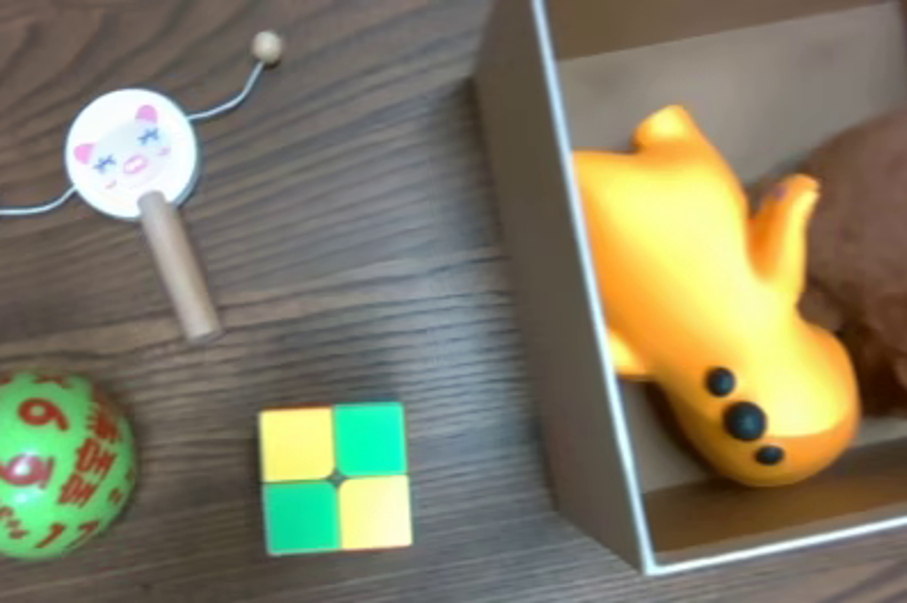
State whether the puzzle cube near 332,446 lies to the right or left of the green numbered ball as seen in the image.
right

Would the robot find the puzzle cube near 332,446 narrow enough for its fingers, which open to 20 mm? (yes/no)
no

